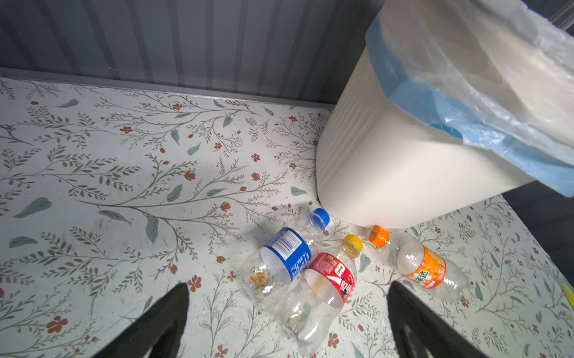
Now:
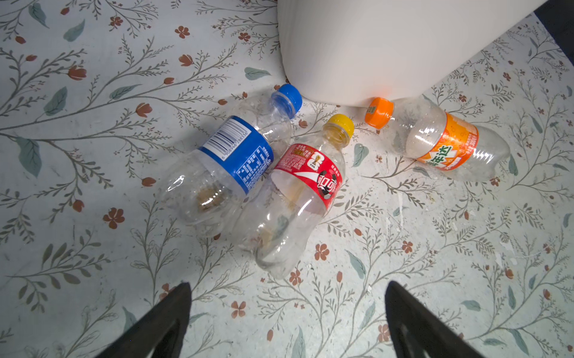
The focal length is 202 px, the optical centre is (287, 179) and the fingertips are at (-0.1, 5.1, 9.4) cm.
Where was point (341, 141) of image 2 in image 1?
[354, 253]
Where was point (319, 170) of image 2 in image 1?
[342, 276]
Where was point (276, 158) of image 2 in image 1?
[310, 260]
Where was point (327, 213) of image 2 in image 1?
[342, 308]
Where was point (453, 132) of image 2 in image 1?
[428, 262]
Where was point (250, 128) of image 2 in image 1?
[301, 239]
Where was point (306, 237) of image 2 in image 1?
[329, 326]
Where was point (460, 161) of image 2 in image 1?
[435, 284]
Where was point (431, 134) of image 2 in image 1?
[414, 261]
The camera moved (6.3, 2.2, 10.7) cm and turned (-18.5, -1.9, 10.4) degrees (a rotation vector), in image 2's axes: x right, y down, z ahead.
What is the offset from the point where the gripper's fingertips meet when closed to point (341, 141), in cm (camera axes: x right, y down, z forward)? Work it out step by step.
In image 1: (354, 253)
Lens distortion: small, but non-square pixels can throw off triangulation
Estimated depth ~ 20.4 cm
Right of the camera ~ 5.5 cm
Down from the camera ~ -3.5 cm
Offset = (right, down, depth) - fingertips = (5.5, -3.5, 20.4) - (-0.1, 5.1, 9.4) = (5.6, -8.6, 11.0) cm
Would the fingertips close on that exact spot? no
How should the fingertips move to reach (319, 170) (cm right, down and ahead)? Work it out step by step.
In image 1: (342, 276)
Lens distortion: small
Without the rotation = (342, 276) rotated by (18.5, 1.9, -10.4) degrees = (354, 194)
Parallax in x = 354 - 319 = 35 px
Pixels from centre = 354 - 287 = 67 px
Depth = (focal length * move right - pixels from centre * move ahead) / parallax = (202 * 6.3 - 67 * 10.7) / 35 = (1272.6 - 716.9) / 35 = 555.7 / 35 = 15.9 cm
Right of the camera = (x - centre x) * depth / focal length = (319 - 287) * 15.9 / 202 = 2.5 cm
Down from the camera = (y - centre y) * depth / focal length = (170 - 179) * 15.9 / 202 = -0.7 cm
Offset = (right, down, depth) - fingertips = (2.5, -0.7, 15.9) - (-0.1, 5.1, 9.4) = (2.6, -5.8, 6.5) cm
Would the fingertips close on that exact spot? no
